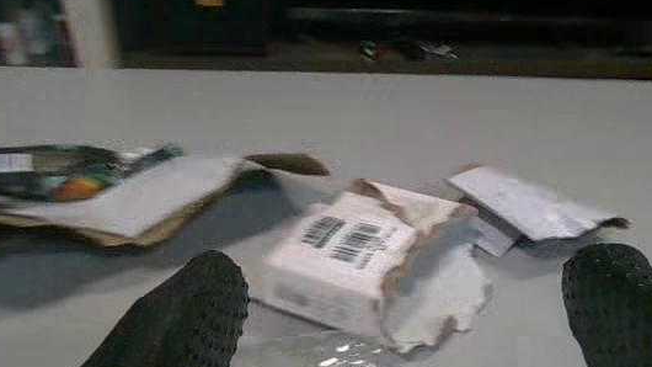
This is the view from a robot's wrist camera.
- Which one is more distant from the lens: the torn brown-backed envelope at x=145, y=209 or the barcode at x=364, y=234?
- The torn brown-backed envelope
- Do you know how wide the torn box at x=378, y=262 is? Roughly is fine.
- 10 centimetres
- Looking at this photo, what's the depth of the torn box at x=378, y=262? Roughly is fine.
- 22 centimetres
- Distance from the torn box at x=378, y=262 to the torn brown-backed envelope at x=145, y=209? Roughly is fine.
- 14 centimetres
